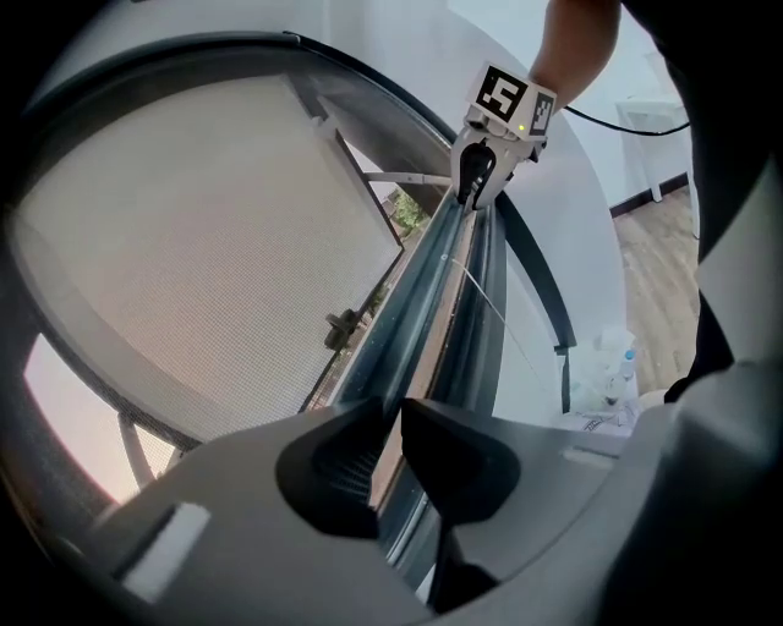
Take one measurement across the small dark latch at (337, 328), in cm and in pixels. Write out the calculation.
True size ~ 11.7 cm
Opposite edges: (328, 348), (347, 310)
Size in the image = sqrt((347 - 328)**2 + (348 - 310)**2) = 42 px
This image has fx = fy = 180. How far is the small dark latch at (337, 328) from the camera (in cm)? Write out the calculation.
Distance = focal length * true size / size in the image = 180 * 11.7 / 42 = 50.1 cm
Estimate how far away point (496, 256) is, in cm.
28.1
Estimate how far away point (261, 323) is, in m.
0.341
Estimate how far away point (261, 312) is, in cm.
34.2
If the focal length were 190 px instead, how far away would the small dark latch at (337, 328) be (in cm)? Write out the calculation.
Distance = focal length * true size / size in the image = 190 * 11.7 / 42 = 52.9 cm
